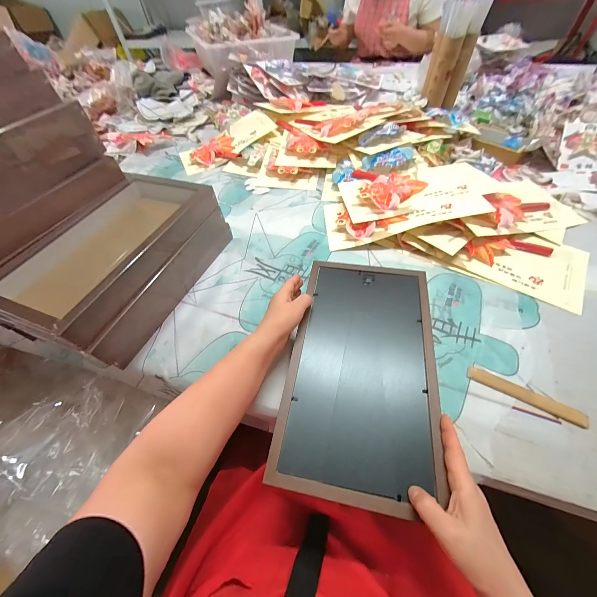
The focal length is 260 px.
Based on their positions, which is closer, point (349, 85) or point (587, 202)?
point (587, 202)

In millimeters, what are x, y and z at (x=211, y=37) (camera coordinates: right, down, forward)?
(-410, -1226, 1226)

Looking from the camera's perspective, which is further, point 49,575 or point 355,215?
point 355,215

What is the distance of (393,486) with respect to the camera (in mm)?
287

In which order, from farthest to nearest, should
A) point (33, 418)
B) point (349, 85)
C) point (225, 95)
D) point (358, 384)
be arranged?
1. point (225, 95)
2. point (349, 85)
3. point (33, 418)
4. point (358, 384)

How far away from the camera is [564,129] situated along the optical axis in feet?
2.493

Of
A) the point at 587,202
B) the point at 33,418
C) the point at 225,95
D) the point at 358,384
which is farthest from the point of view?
the point at 225,95

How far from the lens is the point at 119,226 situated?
0.549 metres

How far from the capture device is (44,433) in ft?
1.603

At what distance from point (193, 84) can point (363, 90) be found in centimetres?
80.3

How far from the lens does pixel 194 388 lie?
31.1cm

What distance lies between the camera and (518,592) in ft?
0.716

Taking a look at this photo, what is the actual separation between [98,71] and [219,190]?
62.86 inches

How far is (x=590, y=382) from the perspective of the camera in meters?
0.376

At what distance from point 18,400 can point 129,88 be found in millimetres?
1310

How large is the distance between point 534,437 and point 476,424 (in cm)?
6.9

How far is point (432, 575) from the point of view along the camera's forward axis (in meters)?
0.322

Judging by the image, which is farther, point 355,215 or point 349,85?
point 349,85

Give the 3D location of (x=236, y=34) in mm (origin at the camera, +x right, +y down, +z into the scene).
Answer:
(-301, -1290, 1274)

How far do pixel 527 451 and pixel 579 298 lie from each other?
0.314m

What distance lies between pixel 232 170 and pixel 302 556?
2.955ft

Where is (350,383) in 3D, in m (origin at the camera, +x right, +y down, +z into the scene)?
(0.071, 0.116, 0.354)

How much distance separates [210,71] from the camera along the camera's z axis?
1.405 meters
